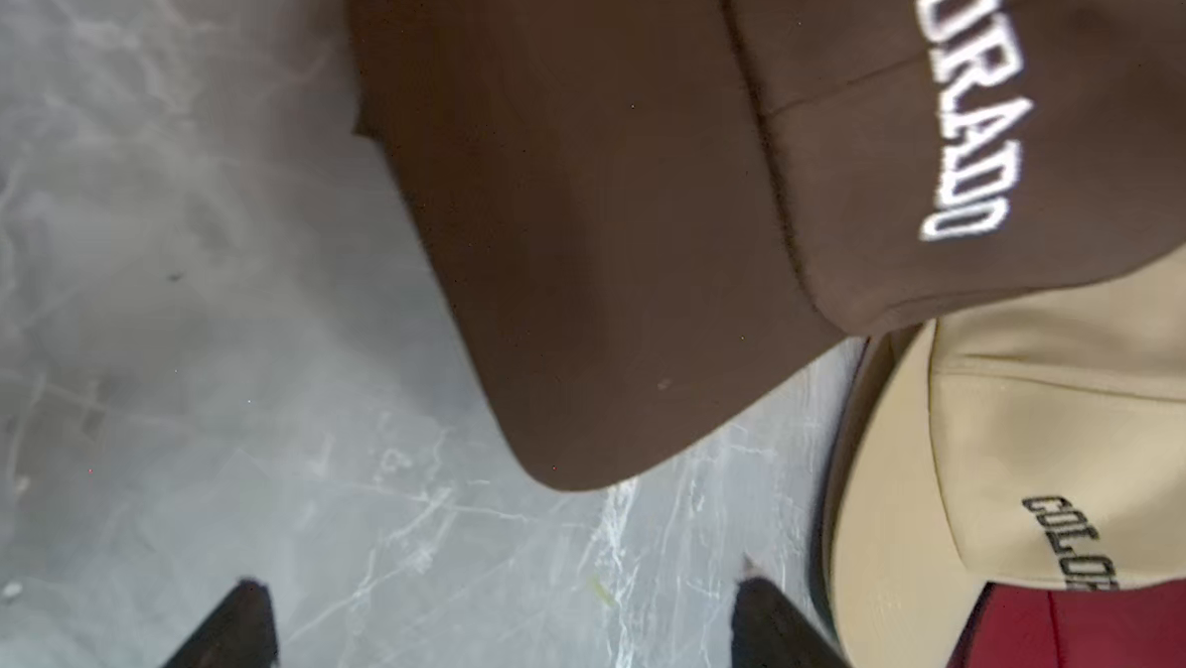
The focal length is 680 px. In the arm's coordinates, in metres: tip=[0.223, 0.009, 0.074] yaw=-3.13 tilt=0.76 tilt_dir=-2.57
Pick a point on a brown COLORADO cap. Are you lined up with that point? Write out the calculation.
Brown COLORADO cap: pixel (835, 21)
Going straight down, the gripper lands at: (326, 467)
Gap right in the image ~ 0.074 m
Gap up in the image ~ 0.084 m
Image right, in the arm's axes = (cos(yaw), sin(yaw)) = (cos(-3.13), sin(-3.13)) = (-1.000, -0.012)
Image up, in the arm's axes = (-sin(yaw), cos(yaw)) = (0.012, -1.000)
Move = gap right * image right + gap up * image up = 0.074 * (-1.000, -0.012) + 0.084 * (0.012, -1.000) = (-0.073, -0.085) m
Target = tip + move = (0.223, 0.009) + (-0.073, -0.085) = (0.150, -0.076) m
Length of the move = sqrt((-0.073)**2 + (-0.085)**2) = 0.112 m
Lined up (within 0.02 m)? 0.112 >= 0.02, so no
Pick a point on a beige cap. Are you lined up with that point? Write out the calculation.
Beige cap: pixel (1124, 432)
Going straight down, the gripper lands at: (326, 467)
Gap right in the image ~ 0.276 m
Gap up in the image ~ -0.034 m (measured in the arm's xy plane; from this camera angle, the point appears above the landing spot)
Image right, in the arm's axes = (cos(yaw), sin(yaw)) = (cos(-3.13), sin(-3.13)) = (-1.000, -0.012)
Image up, in the arm's axes = (-sin(yaw), cos(yaw)) = (0.012, -1.000)
Move = gap right * image right + gap up * image up = 0.276 * (-1.000, -0.012) + (-0.034) * (0.012, -1.000) = (-0.276, 0.031) m
Target = tip + move = (0.223, 0.009) + (-0.276, 0.031) = (-0.053, 0.040) m
Length of the move = sqrt((-0.276)**2 + 0.031**2) = 0.278 m
Lined up (within 0.02 m)? 0.278 >= 0.02, so no
